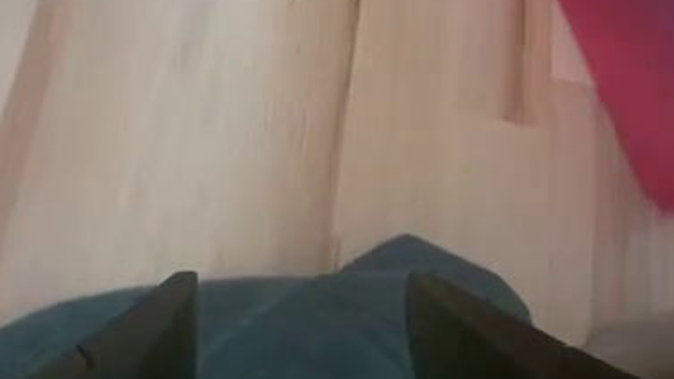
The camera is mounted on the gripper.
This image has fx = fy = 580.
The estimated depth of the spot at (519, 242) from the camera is 25.5 cm.
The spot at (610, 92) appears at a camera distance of 27.9 cm.
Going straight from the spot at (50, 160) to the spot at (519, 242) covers 19.5 cm.
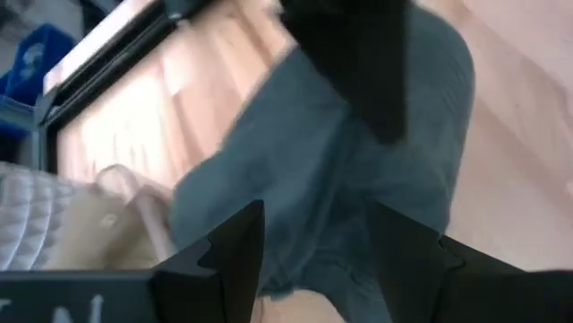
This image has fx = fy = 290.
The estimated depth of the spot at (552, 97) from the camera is 21.3 cm.
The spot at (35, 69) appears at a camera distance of 206.0 cm.
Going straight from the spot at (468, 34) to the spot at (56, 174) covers 58.4 cm.
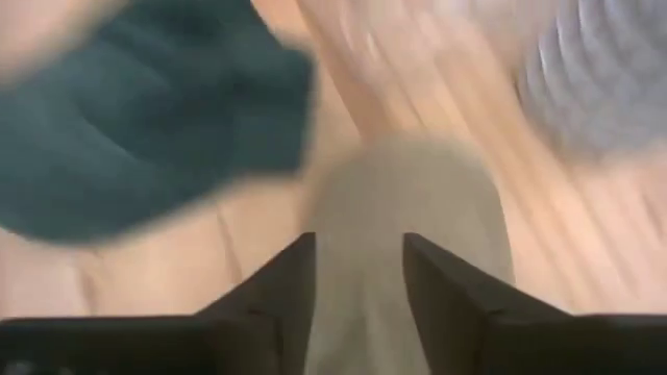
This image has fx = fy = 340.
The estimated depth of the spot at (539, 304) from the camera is 6.4 cm.
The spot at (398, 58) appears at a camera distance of 27.1 cm.
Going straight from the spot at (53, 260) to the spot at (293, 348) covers 21.4 cm.
